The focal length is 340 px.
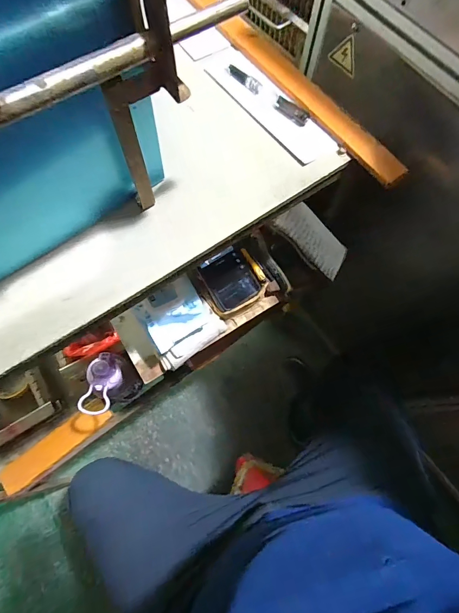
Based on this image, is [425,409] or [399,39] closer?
[399,39]

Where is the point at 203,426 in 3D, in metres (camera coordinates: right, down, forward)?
(-0.084, 0.388, 1.103)

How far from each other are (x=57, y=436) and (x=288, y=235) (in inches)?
28.61

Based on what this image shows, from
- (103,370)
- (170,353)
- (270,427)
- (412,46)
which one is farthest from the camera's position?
(270,427)

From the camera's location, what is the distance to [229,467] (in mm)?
1083

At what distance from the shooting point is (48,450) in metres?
0.81

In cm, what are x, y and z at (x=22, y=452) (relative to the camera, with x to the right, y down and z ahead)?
(-47.7, 33.7, 78.4)

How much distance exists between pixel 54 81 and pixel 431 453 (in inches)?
32.34

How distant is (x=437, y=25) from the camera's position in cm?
35.6

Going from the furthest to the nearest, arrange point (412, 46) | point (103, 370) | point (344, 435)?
1. point (344, 435)
2. point (103, 370)
3. point (412, 46)

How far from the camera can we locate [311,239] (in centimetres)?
60.6

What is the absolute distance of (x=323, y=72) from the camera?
1.654 feet

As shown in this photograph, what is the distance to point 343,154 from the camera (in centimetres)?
41.6

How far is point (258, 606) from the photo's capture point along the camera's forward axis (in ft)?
0.82

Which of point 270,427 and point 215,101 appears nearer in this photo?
point 215,101

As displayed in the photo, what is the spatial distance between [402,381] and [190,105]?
65.7 cm

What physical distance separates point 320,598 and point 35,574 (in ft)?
3.54

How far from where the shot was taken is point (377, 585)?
0.25 metres

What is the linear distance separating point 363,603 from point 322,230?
0.48m

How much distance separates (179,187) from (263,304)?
276mm

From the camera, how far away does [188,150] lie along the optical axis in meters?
0.43

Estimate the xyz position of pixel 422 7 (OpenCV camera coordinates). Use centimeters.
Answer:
(20.1, -31.1, 35.4)

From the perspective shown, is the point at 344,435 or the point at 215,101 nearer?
the point at 215,101
